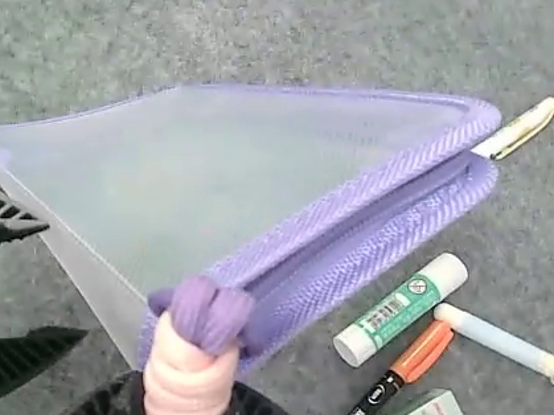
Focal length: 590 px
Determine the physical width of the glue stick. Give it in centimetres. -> approximately 2.0 cm
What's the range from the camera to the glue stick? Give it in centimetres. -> approximately 32.2 cm
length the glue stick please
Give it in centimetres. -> approximately 8.6 cm
